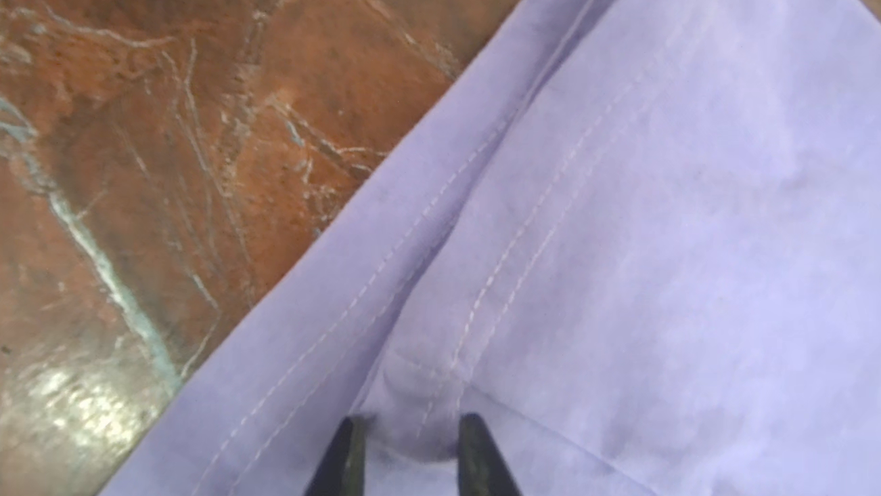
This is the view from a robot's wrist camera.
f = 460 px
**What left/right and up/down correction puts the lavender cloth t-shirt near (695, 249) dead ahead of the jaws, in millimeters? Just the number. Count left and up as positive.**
(-66, 28)

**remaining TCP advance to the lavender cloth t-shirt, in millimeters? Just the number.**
25

